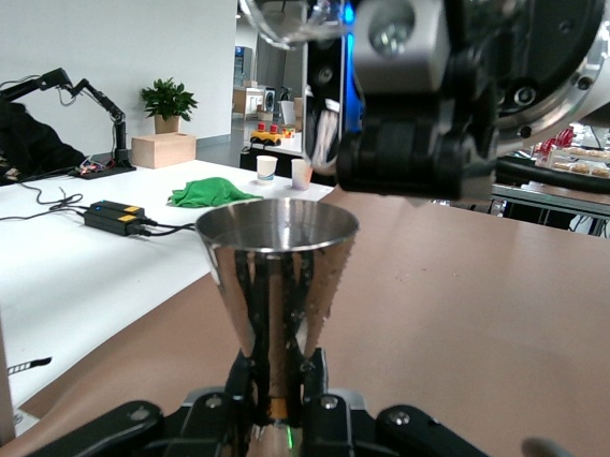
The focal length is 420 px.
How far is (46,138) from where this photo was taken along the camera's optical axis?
5.129ft

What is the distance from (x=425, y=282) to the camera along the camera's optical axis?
76.2cm

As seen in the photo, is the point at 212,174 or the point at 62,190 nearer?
the point at 62,190

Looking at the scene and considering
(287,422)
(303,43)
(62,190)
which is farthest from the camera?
(62,190)

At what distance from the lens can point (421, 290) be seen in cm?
73.0

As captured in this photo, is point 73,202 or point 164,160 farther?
point 164,160

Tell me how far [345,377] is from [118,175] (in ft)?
3.348

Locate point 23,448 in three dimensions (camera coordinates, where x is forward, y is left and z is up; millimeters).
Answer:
(332, 226, -177)

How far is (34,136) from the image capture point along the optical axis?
4.992 ft

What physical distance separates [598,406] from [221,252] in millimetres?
571

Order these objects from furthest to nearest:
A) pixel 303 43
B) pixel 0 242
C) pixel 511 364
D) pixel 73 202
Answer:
pixel 73 202 → pixel 0 242 → pixel 511 364 → pixel 303 43

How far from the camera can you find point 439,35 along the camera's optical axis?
11.4 cm

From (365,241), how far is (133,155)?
0.879 m

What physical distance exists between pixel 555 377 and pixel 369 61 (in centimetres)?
56.5

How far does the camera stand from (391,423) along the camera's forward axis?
108 mm

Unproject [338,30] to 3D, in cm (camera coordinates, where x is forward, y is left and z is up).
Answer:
(15.5, -1.3, 7.4)

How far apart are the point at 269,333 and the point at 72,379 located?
402 millimetres

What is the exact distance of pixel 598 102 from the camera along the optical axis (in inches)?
7.67

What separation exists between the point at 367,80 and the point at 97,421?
0.122 m

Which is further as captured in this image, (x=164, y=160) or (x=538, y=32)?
(x=164, y=160)

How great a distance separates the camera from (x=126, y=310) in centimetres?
57.7

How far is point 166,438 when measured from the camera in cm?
11.0

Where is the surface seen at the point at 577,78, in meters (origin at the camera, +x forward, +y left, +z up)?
(0.189, -0.125, 0.069)
